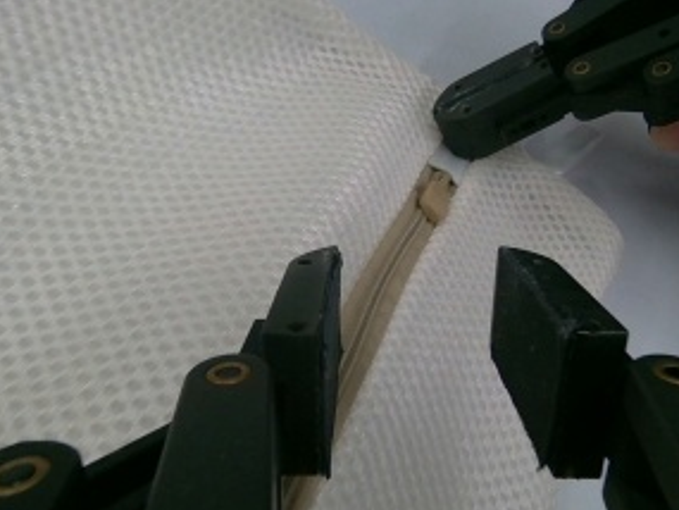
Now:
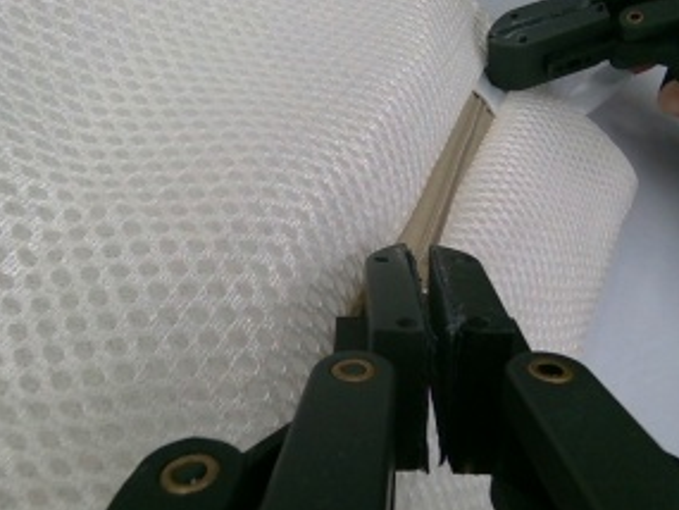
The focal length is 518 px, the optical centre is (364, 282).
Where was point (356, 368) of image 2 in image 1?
on the gripper
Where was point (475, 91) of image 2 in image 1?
[431, 165]
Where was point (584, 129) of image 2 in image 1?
[558, 189]
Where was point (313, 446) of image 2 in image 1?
on the gripper
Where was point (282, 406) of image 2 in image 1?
out of view
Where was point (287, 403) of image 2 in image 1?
out of view
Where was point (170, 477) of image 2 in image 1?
on the gripper
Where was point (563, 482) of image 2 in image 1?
on the gripper
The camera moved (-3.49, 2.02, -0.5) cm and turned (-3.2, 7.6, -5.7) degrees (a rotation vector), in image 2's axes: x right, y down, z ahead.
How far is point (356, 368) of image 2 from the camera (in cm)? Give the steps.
In image 1: it moves with the camera, so can't triangulate
Depth by eye ≈ 7.6 cm
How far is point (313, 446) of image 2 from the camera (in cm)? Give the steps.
In image 1: it moves with the camera, so can't triangulate
Depth by eye ≈ 6.0 cm
